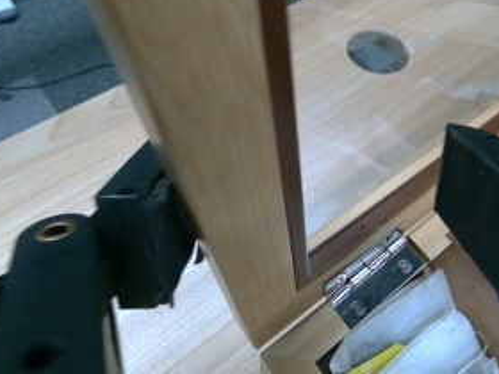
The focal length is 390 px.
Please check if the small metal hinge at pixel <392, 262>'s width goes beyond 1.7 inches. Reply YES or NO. NO
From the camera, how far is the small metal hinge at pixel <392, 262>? 5.4 inches
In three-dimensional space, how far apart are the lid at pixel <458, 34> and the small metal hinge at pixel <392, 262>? 10.2 inches
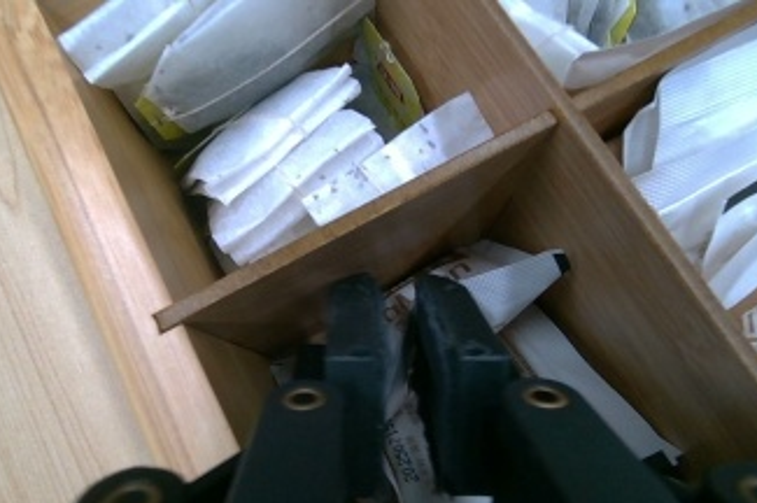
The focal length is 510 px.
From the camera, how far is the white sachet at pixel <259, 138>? 4.1 inches
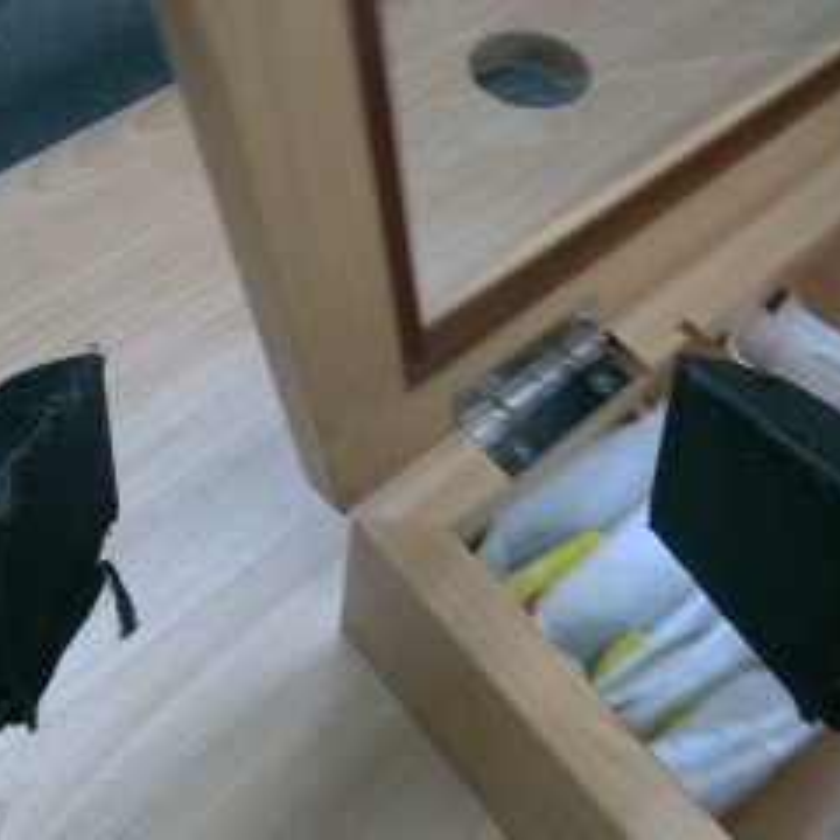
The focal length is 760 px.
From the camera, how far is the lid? 10.6 inches
